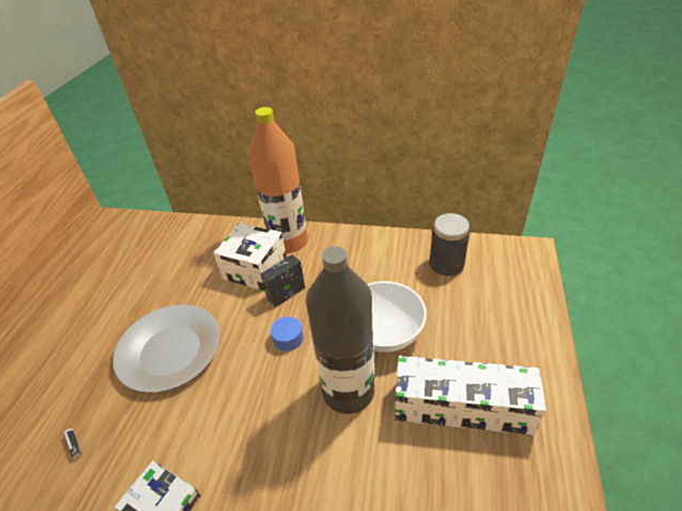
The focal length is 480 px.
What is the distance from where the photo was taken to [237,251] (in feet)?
3.077

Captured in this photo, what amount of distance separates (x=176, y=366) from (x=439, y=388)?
45.8cm

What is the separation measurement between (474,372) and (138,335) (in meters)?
0.601

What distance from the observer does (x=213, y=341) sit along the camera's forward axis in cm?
86.1

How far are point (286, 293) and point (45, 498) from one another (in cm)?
48.7

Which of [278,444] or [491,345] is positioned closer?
[278,444]

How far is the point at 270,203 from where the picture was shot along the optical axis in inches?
37.20

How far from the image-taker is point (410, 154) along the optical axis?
4.229 ft

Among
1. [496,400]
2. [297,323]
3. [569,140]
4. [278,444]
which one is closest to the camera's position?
[496,400]

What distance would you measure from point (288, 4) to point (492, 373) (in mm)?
897

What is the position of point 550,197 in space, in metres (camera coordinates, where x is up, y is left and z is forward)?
(0.259, -0.944, 2.146)

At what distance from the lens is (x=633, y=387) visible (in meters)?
1.461

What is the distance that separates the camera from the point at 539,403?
0.669 metres

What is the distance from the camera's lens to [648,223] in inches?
78.06

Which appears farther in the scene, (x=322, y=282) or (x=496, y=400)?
(x=496, y=400)

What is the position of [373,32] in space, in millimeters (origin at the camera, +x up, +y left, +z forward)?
(506, -75, 1087)

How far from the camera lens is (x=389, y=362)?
2.699ft
